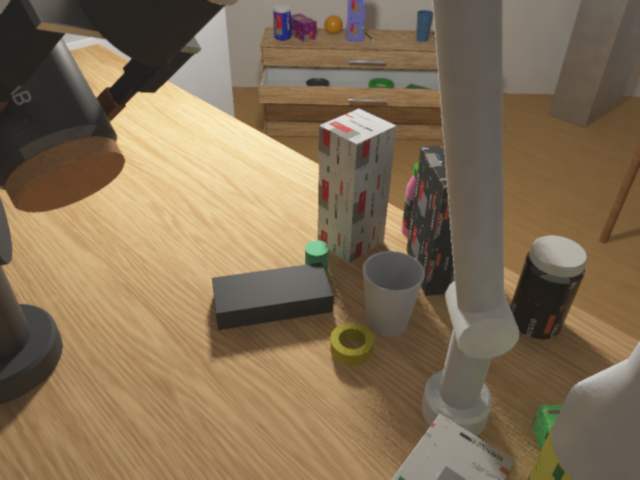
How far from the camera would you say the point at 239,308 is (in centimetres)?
67.3

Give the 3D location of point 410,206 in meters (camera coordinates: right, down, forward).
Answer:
(0.131, -0.048, 0.802)

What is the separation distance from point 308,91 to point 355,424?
1.797 m

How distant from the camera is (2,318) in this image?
0.576 metres

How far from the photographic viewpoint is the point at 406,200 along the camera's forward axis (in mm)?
806

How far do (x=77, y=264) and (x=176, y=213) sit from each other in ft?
0.552

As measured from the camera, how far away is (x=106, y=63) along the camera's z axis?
1.362 meters

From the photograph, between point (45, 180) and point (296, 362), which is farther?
point (296, 362)

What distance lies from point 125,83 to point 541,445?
510 millimetres

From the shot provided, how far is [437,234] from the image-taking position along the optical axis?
672mm

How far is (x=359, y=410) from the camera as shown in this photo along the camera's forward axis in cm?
59.8

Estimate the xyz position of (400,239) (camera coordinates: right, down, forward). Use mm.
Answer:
(121, -1, 832)

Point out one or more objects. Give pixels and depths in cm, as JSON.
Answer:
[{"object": "cylinder", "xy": [317, 253], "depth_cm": 74.0}]

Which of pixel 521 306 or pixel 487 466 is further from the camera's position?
pixel 521 306

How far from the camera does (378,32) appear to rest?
2437 mm

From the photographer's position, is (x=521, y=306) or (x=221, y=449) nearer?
(x=221, y=449)

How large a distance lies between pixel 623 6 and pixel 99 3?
2.590 metres

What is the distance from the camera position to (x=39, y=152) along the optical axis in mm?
339
